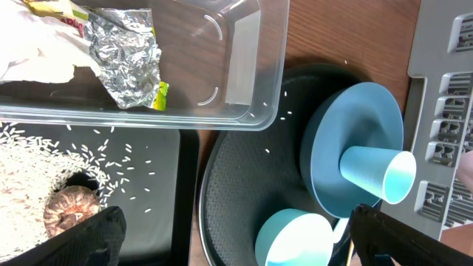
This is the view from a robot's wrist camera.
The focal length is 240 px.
Query: Gripper fingertips — closer to the light blue bowl at (357, 118) or the cup at (377, 168)?
A: the light blue bowl
B: the cup
Result: B
